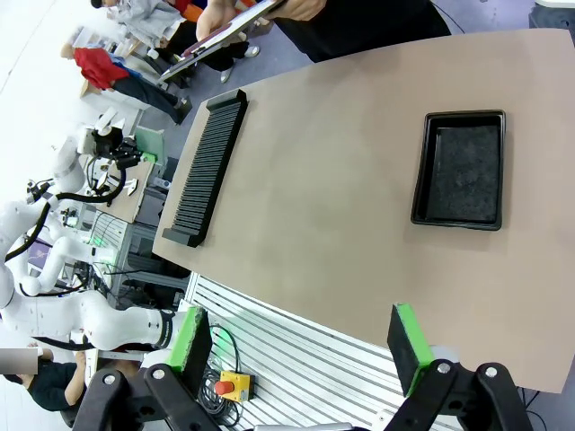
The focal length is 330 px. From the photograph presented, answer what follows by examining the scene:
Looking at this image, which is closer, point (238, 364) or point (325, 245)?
point (325, 245)

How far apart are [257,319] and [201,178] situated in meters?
0.44

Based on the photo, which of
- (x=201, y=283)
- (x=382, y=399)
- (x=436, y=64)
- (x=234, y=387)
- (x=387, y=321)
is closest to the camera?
(x=387, y=321)

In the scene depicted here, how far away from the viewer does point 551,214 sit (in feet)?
1.11

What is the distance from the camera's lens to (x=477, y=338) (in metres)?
0.37

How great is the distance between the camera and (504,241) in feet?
1.25

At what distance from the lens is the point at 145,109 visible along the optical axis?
4642mm

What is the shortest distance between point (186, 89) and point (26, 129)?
2452 millimetres

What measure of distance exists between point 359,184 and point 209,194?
457mm

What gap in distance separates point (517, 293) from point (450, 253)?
118mm

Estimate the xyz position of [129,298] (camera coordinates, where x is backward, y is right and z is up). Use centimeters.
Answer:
(-223.2, -122.0, -58.9)

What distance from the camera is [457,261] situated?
420mm

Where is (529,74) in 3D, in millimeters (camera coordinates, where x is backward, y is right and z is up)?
(-387, 399, 243)

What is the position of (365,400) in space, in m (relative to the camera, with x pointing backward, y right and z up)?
(-0.591, 0.160, -0.374)

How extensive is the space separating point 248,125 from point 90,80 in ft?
9.32

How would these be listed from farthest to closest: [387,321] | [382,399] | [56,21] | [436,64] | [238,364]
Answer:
[56,21] → [238,364] → [382,399] → [436,64] → [387,321]

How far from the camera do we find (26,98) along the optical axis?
3.23 metres

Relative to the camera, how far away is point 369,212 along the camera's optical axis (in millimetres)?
547

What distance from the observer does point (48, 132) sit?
3620mm

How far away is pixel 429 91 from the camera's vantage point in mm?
521

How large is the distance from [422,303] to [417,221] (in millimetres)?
124

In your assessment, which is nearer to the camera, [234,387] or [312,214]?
[312,214]

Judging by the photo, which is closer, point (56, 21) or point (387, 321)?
point (387, 321)
